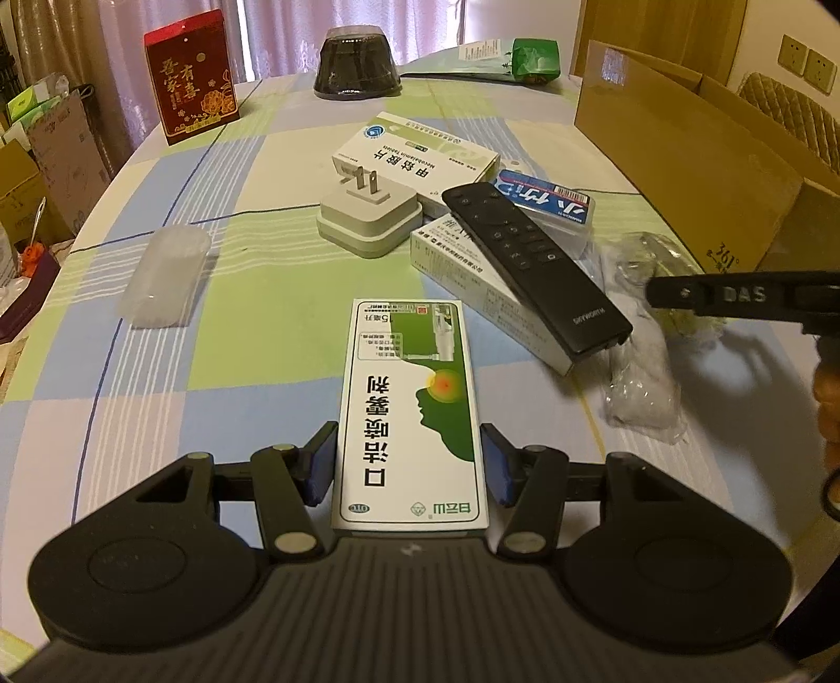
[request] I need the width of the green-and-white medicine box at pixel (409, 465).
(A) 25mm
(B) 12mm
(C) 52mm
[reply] (C)
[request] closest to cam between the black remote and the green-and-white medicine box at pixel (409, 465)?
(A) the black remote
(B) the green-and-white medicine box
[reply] (B)
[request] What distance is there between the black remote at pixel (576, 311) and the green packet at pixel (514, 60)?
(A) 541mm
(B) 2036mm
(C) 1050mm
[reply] (A)
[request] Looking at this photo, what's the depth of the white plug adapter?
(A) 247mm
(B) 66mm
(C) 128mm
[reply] (A)
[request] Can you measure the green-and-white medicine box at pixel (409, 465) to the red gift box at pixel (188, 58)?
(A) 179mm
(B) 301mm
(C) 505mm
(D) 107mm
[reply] (C)
